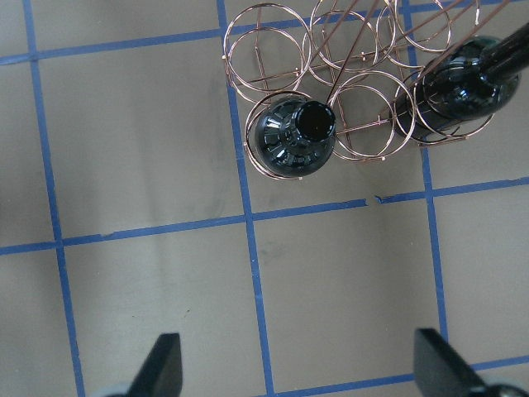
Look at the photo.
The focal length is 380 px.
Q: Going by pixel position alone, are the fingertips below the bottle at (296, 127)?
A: yes
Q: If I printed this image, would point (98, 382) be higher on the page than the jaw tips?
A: no
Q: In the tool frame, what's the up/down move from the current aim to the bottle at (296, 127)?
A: 3.8 inches up
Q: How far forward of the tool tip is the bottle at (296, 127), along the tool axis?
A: 3.6 inches
